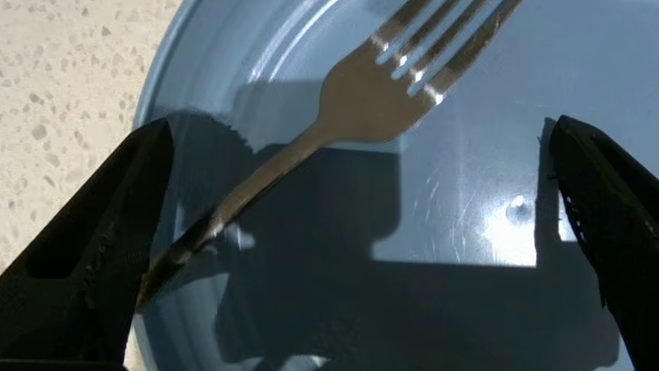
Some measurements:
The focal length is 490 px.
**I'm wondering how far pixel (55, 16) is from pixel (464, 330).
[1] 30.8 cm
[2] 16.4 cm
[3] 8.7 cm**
2

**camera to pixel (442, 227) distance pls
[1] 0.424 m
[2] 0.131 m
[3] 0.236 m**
2

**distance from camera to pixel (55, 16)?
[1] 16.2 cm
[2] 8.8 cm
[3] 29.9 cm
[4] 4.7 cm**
1

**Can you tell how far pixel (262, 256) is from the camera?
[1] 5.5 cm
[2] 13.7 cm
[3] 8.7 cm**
2

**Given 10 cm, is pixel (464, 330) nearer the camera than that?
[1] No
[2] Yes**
1

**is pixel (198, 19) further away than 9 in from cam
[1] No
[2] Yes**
1

